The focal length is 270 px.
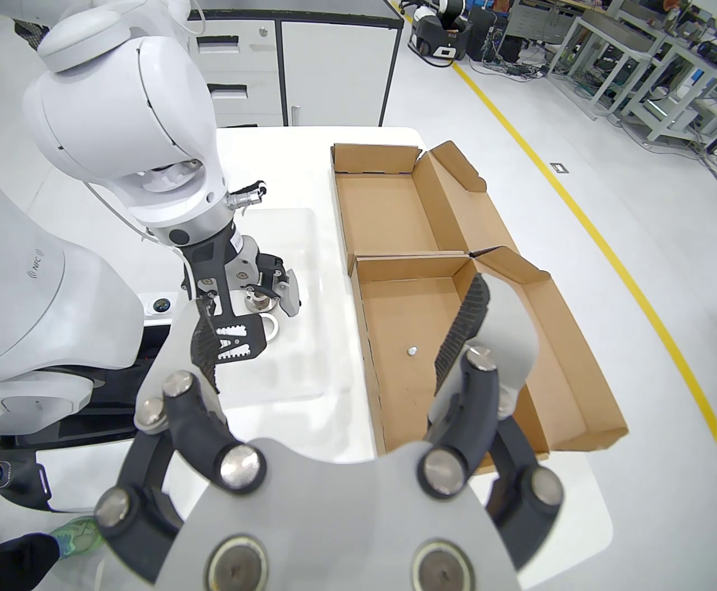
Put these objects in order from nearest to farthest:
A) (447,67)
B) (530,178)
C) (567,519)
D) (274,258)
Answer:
1. (274,258)
2. (567,519)
3. (530,178)
4. (447,67)

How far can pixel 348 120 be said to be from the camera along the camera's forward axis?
1.020 meters

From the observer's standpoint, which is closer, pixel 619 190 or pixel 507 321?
pixel 507 321

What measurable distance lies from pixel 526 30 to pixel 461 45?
850 millimetres

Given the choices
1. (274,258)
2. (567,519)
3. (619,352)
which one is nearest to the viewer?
(274,258)

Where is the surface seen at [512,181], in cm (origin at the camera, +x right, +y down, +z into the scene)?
(120.7, -75.5, 190.7)

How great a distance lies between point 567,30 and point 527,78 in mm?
807

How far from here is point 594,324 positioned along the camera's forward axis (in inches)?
53.08

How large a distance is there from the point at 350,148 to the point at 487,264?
0.394 meters

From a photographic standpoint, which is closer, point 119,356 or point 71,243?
point 71,243

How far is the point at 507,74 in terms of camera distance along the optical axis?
2974mm

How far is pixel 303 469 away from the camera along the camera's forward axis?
0.188ft

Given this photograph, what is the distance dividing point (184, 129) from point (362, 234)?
0.419m

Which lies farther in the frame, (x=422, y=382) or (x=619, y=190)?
(x=619, y=190)

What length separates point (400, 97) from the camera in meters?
2.437

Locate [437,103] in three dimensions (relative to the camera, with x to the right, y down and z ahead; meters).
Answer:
(0.842, -1.690, 2.434)

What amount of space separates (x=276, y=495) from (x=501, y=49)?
462.3cm

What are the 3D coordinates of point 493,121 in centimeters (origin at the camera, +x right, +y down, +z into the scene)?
(131.8, -146.8, 233.2)

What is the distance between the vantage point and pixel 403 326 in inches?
18.45

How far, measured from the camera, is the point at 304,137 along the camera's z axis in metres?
0.730

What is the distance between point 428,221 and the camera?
0.606 metres

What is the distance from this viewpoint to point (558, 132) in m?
2.357

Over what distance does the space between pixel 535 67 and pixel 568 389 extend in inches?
172.72
